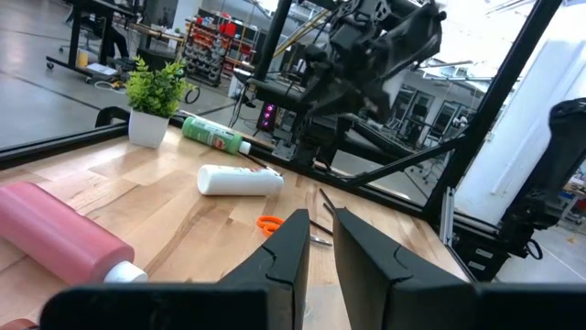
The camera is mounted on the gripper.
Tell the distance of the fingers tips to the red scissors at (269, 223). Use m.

0.379

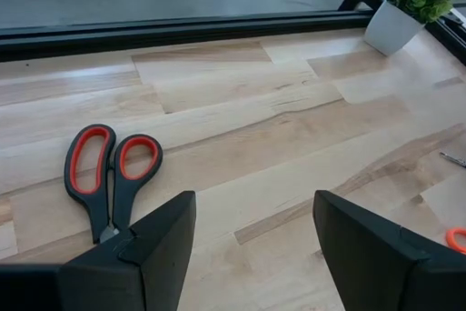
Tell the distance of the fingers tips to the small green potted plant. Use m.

0.440

